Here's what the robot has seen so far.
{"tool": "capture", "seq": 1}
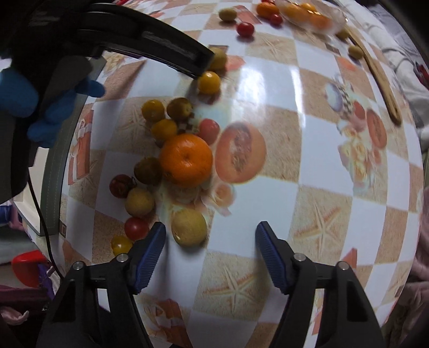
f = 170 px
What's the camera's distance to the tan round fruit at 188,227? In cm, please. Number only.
11
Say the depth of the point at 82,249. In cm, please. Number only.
15
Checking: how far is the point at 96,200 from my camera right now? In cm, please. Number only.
15
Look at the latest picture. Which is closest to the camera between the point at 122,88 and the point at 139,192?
point at 139,192
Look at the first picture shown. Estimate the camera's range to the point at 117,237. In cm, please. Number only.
13
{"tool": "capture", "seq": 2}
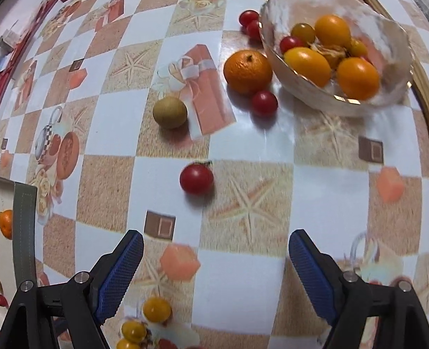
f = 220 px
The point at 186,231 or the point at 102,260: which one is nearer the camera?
point at 102,260
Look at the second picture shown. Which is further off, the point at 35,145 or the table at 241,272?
point at 35,145
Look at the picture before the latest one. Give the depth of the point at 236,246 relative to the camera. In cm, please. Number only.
12
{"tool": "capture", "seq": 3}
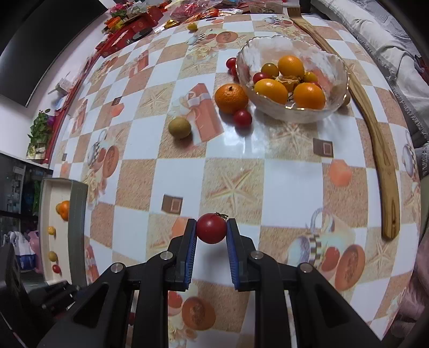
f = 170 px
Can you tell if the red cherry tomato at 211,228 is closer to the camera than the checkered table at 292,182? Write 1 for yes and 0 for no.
1
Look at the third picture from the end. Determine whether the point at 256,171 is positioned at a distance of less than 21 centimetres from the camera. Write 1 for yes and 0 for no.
1
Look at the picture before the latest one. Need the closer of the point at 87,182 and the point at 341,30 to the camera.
point at 341,30
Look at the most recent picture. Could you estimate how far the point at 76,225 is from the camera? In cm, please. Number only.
21
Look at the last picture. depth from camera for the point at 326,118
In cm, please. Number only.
15
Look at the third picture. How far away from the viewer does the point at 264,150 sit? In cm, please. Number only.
16
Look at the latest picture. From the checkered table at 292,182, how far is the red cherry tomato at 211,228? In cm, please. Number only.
9
